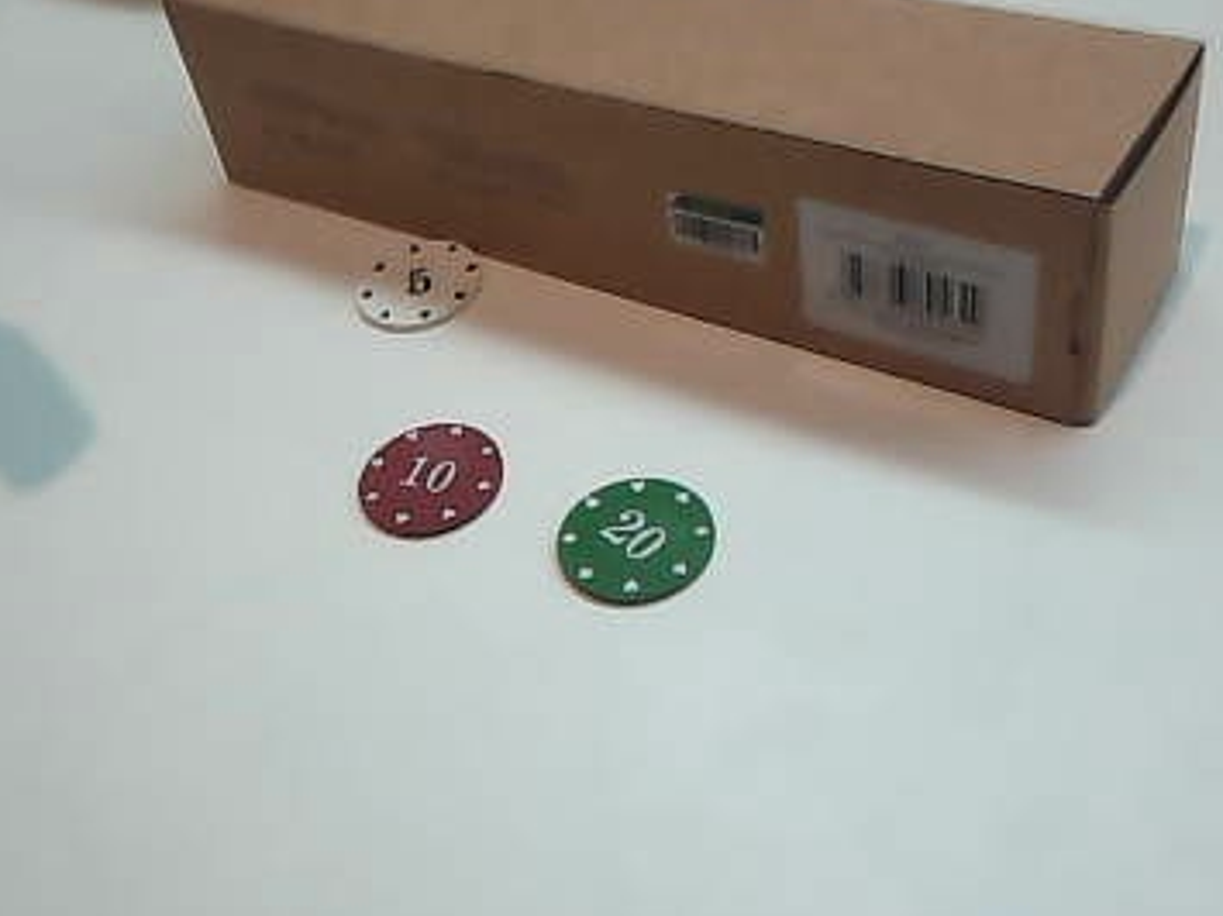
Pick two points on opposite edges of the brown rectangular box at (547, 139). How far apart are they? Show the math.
Actual span ≈ 29.1 cm
Edge pixels: (195, 84), (1178, 239)
Apparent span = √((1178 - 195)² + (239 - 84)²) = 995 px
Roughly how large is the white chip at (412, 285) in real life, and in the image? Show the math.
Actual span ≈ 3.9 cm
Edge pixels: (356, 285), (480, 285)
Apparent span = 480 - 356 = 124 px
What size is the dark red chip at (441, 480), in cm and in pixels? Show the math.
Actual span ≈ 3.8 cm
Edge pixels: (360, 480), (501, 480)
Apparent span = 501 - 360 = 141 px
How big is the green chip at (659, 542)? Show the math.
Actual span ≈ 3.8 cm
Edge pixels: (559, 542), (714, 542)
Apparent span = 714 - 559 = 155 px
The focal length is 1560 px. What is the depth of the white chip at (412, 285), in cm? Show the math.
Depth = focal length · actual span / apparent span = 1560 · 3.9 / 124 = 49.1 cm
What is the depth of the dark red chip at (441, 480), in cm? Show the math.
Depth = focal length · actual span / apparent span = 1560 · 3.8 / 141 = 42.0 cm
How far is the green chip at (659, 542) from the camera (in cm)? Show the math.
Depth = focal length · actual span / apparent span = 1560 · 3.8 / 155 = 38.2 cm
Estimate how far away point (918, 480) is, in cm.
37.5
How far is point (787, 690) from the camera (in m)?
0.343
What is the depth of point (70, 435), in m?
0.453
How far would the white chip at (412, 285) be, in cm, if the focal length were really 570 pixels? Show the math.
Depth = focal length · actual span / apparent span = 570 · 3.9 / 124 = 17.9 cm
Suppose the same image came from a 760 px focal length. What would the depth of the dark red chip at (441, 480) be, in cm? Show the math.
Depth = focal length · actual span / apparent span = 760 · 3.8 / 141 = 20.5 cm
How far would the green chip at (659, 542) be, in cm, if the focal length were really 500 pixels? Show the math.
Depth = focal length · actual span / apparent span = 500 · 3.8 / 155 = 12.3 cm
